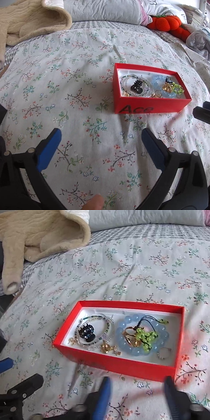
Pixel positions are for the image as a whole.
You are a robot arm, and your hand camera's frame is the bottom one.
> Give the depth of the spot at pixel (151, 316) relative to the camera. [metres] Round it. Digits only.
0.19
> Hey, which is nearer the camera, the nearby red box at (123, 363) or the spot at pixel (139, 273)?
nearby red box at (123, 363)
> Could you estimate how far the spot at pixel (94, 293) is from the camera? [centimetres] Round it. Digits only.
35
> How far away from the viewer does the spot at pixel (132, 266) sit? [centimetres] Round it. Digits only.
42
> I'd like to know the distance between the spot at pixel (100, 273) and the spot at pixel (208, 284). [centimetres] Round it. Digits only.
31
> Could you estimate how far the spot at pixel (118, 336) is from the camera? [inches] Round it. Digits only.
8
